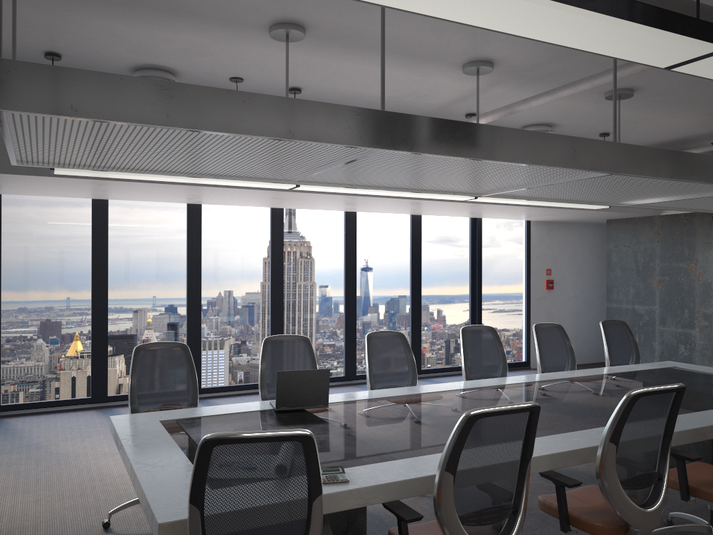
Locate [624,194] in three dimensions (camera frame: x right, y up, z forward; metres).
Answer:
(2.16, 0.59, 4.98)

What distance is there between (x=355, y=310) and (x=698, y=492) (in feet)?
19.8

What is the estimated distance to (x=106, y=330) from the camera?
763cm

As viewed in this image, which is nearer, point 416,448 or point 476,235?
point 416,448

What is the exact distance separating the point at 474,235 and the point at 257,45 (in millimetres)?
6357

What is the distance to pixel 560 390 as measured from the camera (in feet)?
16.1

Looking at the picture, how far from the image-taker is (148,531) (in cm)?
401

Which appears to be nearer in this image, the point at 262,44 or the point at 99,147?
the point at 99,147

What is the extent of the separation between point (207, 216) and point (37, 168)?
9.19ft

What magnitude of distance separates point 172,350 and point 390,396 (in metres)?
1.66

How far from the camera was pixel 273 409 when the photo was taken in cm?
424

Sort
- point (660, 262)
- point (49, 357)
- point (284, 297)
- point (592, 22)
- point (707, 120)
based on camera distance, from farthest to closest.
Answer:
point (660, 262), point (284, 297), point (49, 357), point (707, 120), point (592, 22)

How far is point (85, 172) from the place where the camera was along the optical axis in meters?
4.78

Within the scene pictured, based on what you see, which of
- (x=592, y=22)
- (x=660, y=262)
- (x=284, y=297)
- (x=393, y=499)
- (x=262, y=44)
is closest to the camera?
(x=592, y=22)

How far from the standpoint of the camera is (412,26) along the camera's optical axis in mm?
4169

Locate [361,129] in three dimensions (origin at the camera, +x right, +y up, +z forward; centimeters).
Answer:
(2, 66, 297)

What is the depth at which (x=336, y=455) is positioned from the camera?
10.4 feet

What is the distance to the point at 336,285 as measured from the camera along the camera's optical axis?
9078mm

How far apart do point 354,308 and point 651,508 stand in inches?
251

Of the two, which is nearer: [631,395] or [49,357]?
[631,395]

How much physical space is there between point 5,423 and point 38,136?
17.0 feet

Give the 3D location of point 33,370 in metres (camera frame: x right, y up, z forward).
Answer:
(-3.81, -1.22, 7.28)

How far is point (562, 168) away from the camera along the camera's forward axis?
3.56 meters
